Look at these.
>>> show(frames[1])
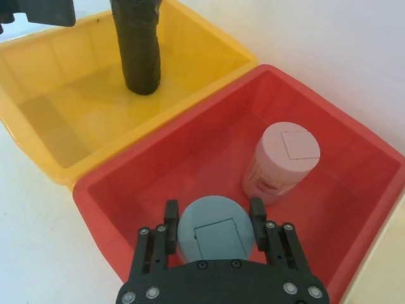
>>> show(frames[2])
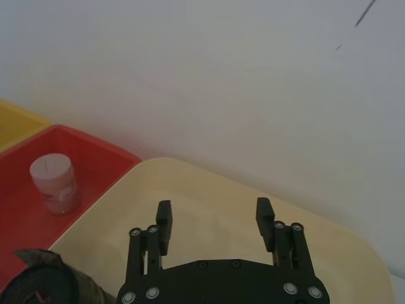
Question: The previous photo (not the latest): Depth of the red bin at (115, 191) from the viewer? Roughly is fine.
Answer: From where the picture was taken, the red bin at (115, 191) is about 8in away.

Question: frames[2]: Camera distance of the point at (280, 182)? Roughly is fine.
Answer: The distance between the lens and the point at (280, 182) is 15in.

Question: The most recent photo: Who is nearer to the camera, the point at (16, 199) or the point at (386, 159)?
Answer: Between the point at (16, 199) and the point at (386, 159), the one that comes first in depth is the point at (386, 159).

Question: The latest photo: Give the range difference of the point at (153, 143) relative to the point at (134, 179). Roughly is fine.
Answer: The front-to-back separation from the point at (134, 179) back to the point at (153, 143) is 3in.

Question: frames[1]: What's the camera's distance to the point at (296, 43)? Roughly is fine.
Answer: From the lens, the point at (296, 43) is about 12in away.

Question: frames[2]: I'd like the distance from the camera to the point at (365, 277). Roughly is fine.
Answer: Looking through the camera, the point at (365, 277) is about 13in away.

